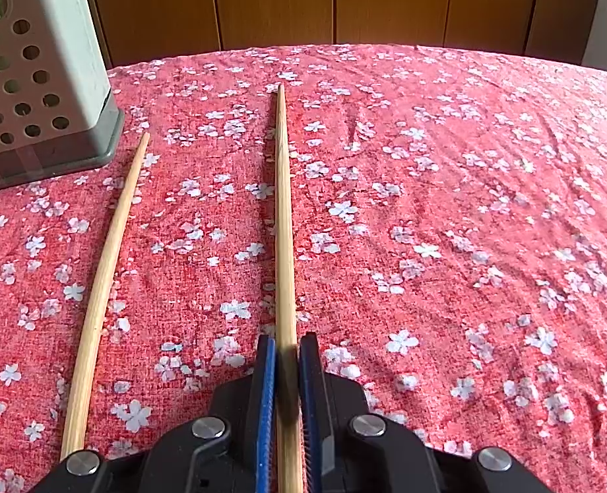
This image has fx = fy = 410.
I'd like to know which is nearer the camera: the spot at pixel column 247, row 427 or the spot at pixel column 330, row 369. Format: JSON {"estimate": "spot at pixel column 247, row 427"}
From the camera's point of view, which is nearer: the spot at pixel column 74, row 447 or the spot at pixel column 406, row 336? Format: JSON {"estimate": "spot at pixel column 74, row 447"}
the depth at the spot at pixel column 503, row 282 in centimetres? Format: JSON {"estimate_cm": 14.6}
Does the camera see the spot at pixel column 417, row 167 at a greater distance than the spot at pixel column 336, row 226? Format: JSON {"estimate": true}
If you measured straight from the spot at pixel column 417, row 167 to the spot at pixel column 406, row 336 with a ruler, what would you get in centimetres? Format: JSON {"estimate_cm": 9.4}
